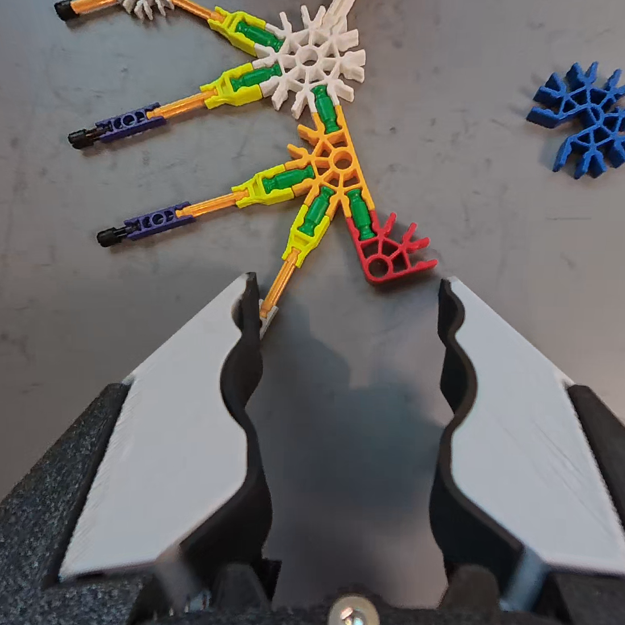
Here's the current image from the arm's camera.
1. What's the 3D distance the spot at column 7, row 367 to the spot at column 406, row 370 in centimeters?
13 cm
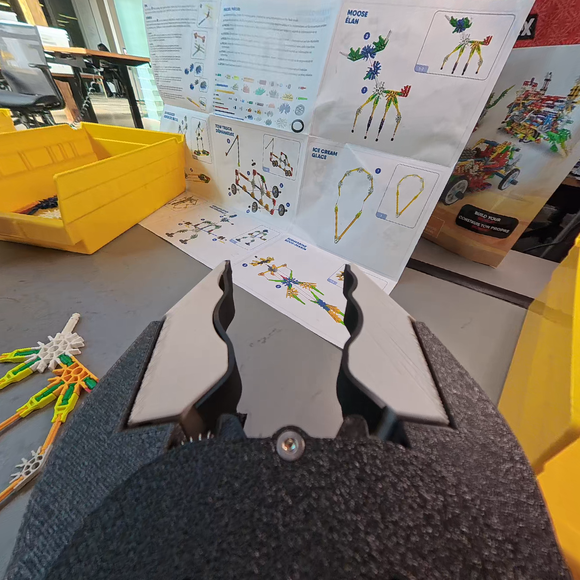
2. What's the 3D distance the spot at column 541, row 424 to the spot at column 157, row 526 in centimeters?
16 cm
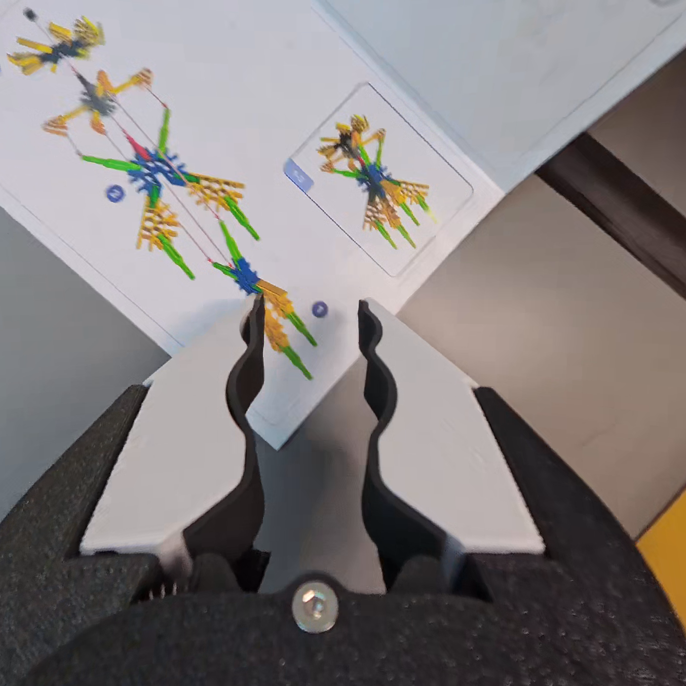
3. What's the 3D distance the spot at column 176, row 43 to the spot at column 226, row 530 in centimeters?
18 cm
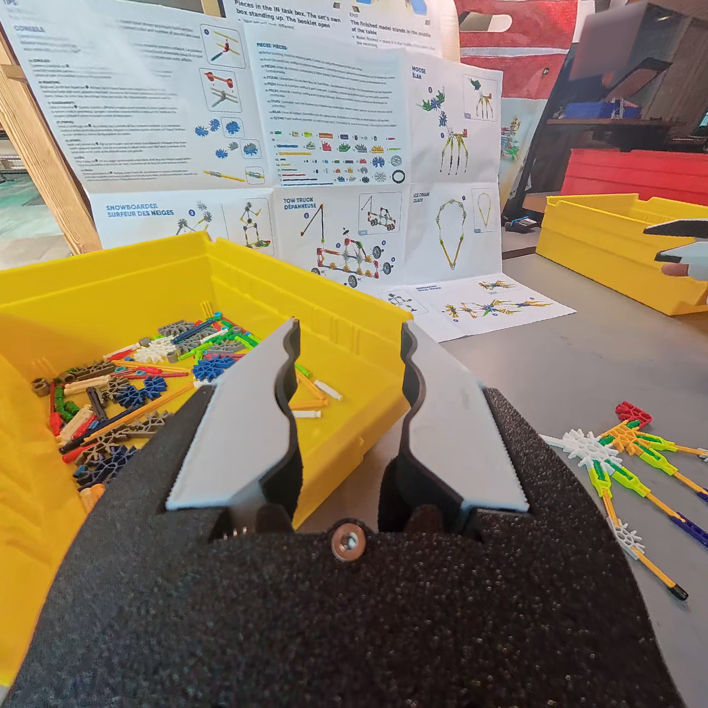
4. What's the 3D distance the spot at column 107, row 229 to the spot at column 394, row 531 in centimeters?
40 cm
